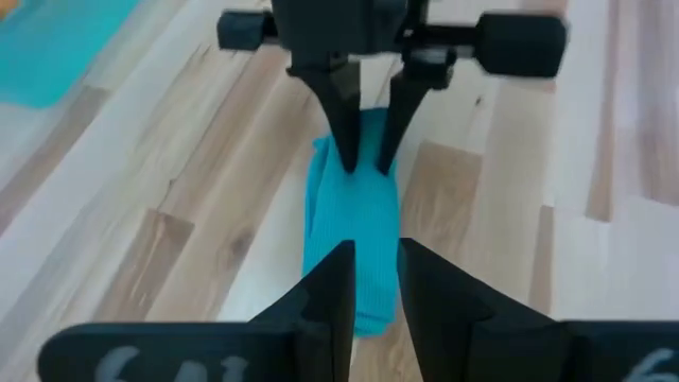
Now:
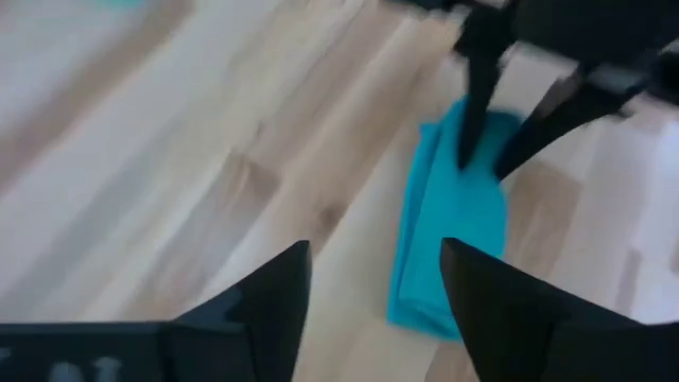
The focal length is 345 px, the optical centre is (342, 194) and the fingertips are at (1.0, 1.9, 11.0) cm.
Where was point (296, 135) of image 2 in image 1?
[203, 181]
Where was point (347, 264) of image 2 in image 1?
[260, 284]
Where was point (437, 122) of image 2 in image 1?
[325, 136]
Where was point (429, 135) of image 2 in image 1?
[319, 149]
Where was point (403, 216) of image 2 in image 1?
[306, 226]
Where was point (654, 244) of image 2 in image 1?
[565, 197]
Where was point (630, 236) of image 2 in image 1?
[539, 194]
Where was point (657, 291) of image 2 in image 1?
[575, 242]
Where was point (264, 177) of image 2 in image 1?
[177, 226]
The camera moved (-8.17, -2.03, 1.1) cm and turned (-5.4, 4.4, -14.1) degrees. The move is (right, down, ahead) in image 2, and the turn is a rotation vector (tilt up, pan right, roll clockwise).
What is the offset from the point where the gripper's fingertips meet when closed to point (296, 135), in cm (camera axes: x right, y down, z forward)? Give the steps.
Same point in image 1: (203, 181)
Lens distortion: small
Corrected for the turn = (203, 181) rotated by (5.4, -4.4, 14.1) degrees = (181, 109)
Shift in x = 181 − 296 = -115 px
Pixels from centre = 181 − 342 = -161 px
Depth = (focal length × move right − pixels from centre × move ahead) / shift = (345 × (-8.17) − (-161) × 1.1) / (-115) = (-2818.65 − (-177.1)) / (-115) = -2641.55 / (-115) = 23.0 cm
Right of the camera = (x − centre x) × depth / focal length = (296 − 342) × 23.0 / 345 = -3.1 cm
Down from the camera = (y − centre y) × depth / focal length = (135 − 194) × 23.0 / 345 = -3.9 cm
Offset = (right, down, depth) − fingertips = (-3.1, -3.9, 23.0) − (1.0, 1.9, 11.0) = (-4.1, -5.8, 12.0) cm
If I closed now, would that point be between the fingertips? no
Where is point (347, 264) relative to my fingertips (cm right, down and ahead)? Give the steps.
Same point in image 1: (260, 284)
Lens distortion: small
Corrected for the turn = (260, 284) rotated by (5.4, -4.4, 14.1) degrees = (218, 226)
Shift in x = 218 − 347 = -129 px
Pixels from centre = 218 − 342 = -124 px
Depth = (focal length × move right − pixels from centre × move ahead) / shift = (345 × (-8.17) − (-124) × 1.1) / (-129) = (-2818.65 − (-136.4)) / (-129) = -2682.25 / (-129) = 20.8 cm
Right of the camera = (x − centre x) × depth / focal length = (347 − 342) × 20.8 / 345 = 0.3 cm
Down from the camera = (y − centre y) × depth / focal length = (264 − 194) × 20.8 / 345 = 4.2 cm
Offset = (right, down, depth) − fingertips = (0.3, 4.2, 20.8) − (1.0, 1.9, 11.0) = (-0.7, 2.3, 9.8) cm
If I closed now, would that point be between the fingertips? no
